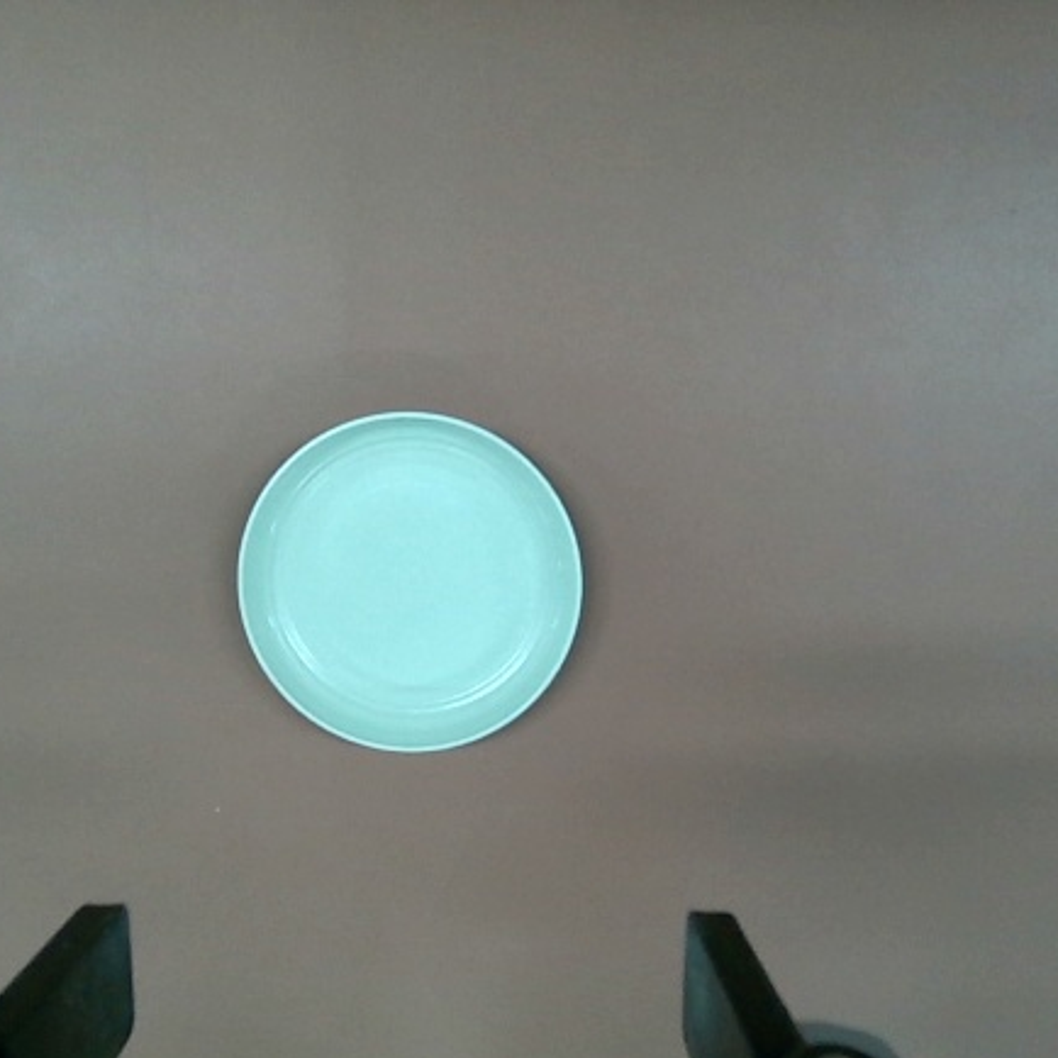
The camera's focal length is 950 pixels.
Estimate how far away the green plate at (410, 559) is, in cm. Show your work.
True size ≈ 19.8 cm
Opposite edges: (240, 581), (581, 581)
Size in pixels = 581 - 240 = 341 px
Depth = focal length · true size / size in pixels = 950 · 19.8 / 341 = 55.2 cm
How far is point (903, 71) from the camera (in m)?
0.515
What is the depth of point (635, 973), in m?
0.612
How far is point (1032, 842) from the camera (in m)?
0.591
